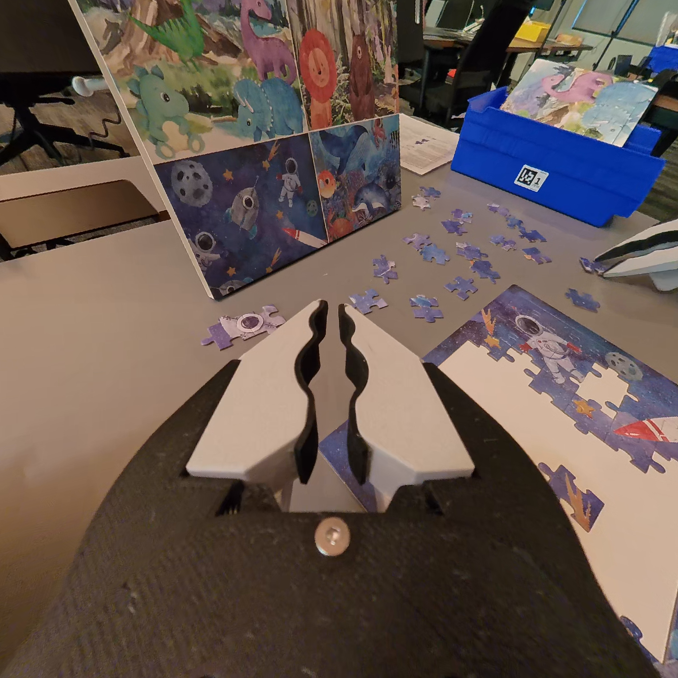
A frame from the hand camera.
The blue bin at <548, 176> is more remote from the camera than the spot at <598, 395> by 20.5 cm.
The rolling office chair at <27, 113> sits 139.2 cm from the camera.
Weighing the grey counter at <83, 365> against the printed sheet at <427, 145> for camera distance, the nearer is the grey counter.
Of the spot at <454, 544> and the spot at <223, 81>, the one sitting further away is the spot at <223, 81>.
Between the spot at <115, 239> and the spot at <500, 468>, the lens is nearest to the spot at <500, 468>.
The camera's distance to the spot at <60, 384> is greater than its distance to the spot at <415, 451> by 13.7 cm.
